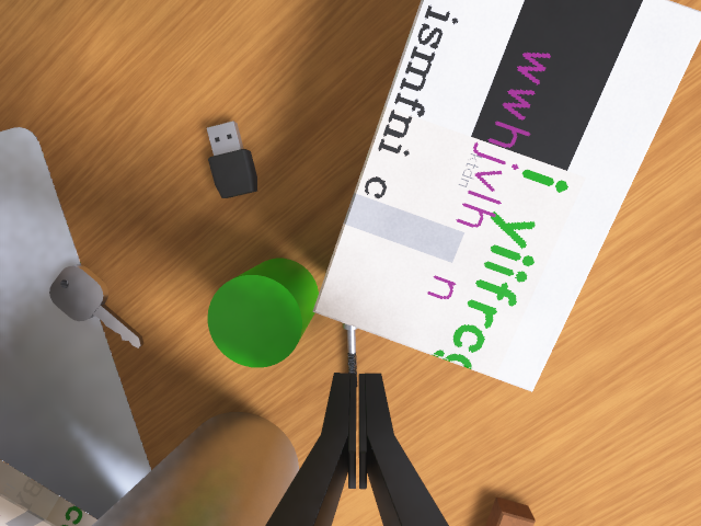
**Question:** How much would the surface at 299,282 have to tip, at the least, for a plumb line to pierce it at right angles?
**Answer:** Approximately 90 deg

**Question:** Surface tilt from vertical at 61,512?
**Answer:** Approximately 0 deg

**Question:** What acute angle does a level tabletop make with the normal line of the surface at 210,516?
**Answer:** Approximately 6 deg

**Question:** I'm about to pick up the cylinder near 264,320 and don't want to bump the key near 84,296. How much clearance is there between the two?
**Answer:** Approximately 53mm

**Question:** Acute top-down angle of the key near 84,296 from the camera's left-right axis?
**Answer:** Approximately 42 deg

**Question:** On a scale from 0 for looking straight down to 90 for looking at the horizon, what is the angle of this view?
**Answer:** Approximately 10 deg

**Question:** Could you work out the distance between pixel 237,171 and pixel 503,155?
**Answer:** Approximately 103mm

